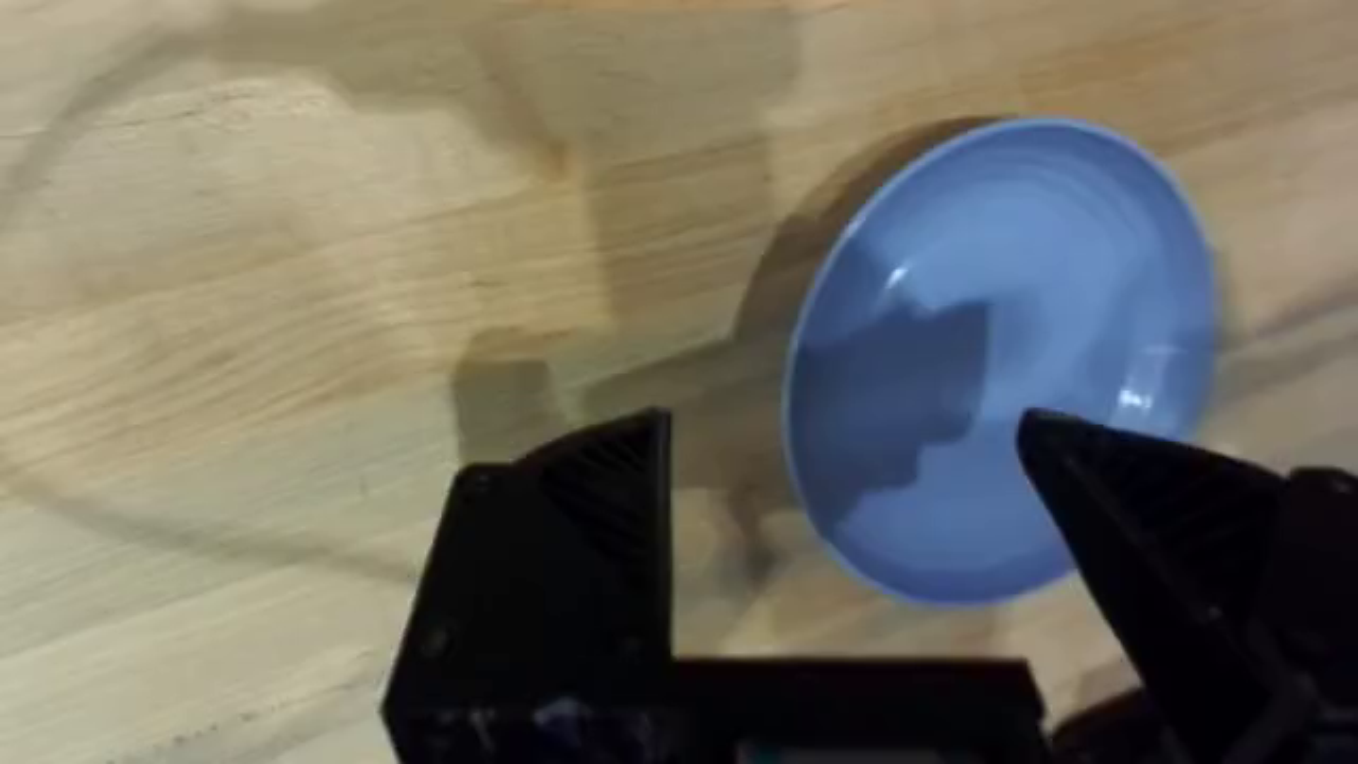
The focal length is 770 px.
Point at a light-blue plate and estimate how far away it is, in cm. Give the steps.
Pixel: (1011, 296)
Endpoints: (828, 543), (1161, 169)
Apparent size = √((1161 - 828)² + (543 - 169)²) = 501 px
True size ≈ 17.4 cm
Distance = focal length × true size / apparent size = 770 × 17.4 / 501 = 26.7 cm
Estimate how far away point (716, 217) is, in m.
0.254
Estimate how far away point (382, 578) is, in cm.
25.5
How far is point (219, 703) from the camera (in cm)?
25.1
